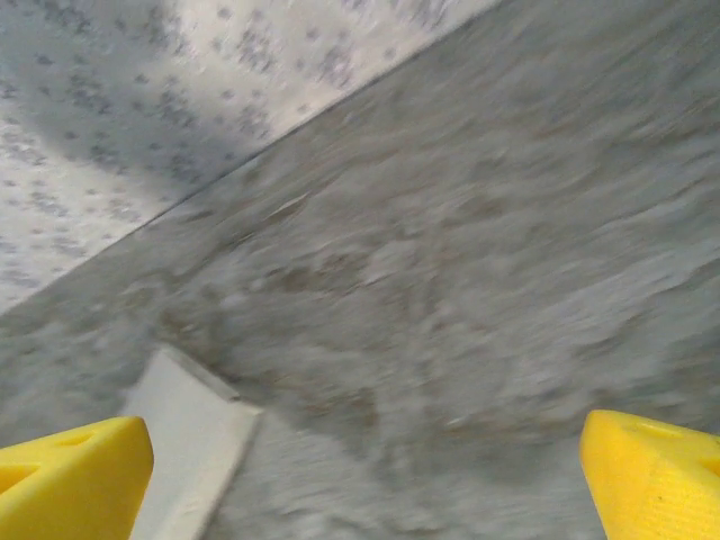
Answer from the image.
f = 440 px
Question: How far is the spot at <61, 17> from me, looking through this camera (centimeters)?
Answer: Depth: 40.2 cm.

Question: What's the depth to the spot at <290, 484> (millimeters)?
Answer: Approximately 324 mm.

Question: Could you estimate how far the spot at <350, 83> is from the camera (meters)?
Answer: Roughly 0.501 m from the viewpoint.

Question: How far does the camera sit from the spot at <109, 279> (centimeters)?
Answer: 60.2 cm, roughly.

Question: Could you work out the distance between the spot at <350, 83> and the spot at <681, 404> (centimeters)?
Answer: About 43.3 cm, straight-line.

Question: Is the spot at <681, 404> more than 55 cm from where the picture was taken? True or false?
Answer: false

